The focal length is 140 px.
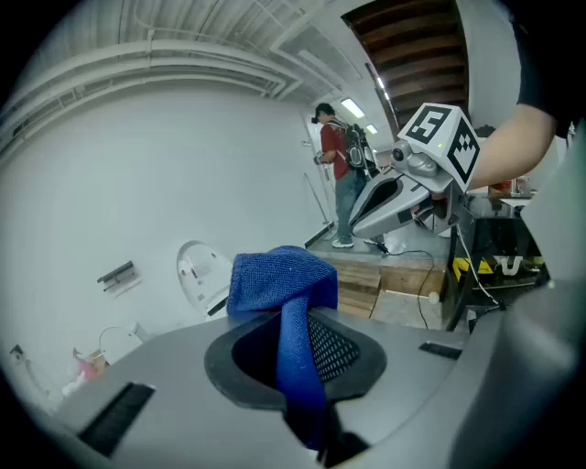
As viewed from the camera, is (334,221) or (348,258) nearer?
(348,258)

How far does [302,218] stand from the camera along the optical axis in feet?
6.164

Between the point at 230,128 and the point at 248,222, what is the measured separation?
3.359 ft

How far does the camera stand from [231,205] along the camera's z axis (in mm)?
1210

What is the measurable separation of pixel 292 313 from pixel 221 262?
113.3 centimetres

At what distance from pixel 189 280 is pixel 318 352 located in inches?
43.93

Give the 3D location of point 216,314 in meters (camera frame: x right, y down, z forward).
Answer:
(-0.537, 0.560, 0.830)

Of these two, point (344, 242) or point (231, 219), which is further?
point (344, 242)

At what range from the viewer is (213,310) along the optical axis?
851 millimetres

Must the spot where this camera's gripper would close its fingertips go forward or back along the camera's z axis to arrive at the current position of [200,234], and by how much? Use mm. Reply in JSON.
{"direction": "forward", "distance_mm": 908}

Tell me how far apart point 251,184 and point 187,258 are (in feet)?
3.010

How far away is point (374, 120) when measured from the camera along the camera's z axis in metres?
3.090

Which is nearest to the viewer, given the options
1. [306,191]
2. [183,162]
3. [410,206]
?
[410,206]

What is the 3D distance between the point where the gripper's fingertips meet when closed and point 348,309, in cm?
115.1

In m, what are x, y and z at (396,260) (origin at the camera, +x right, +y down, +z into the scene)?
(0.946, 0.229, 1.087)

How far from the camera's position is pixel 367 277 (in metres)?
1.149

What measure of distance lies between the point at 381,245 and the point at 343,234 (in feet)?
1.425

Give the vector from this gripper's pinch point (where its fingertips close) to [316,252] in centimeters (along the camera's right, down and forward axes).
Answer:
(30.4, 16.8, 168.3)

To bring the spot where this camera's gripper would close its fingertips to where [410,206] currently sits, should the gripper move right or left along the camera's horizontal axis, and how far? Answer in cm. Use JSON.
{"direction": "right", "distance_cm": 12.1}

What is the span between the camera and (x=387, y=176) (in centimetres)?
16.6

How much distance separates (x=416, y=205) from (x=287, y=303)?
0.165 meters

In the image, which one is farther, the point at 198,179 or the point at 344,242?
the point at 344,242

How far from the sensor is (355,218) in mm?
179

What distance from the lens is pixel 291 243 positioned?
1732 millimetres

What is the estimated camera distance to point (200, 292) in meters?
0.878

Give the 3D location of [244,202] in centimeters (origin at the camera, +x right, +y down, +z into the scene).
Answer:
(-47.6, -32.1, 129.8)

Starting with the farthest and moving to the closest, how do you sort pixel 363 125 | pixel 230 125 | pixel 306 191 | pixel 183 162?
pixel 363 125, pixel 306 191, pixel 230 125, pixel 183 162
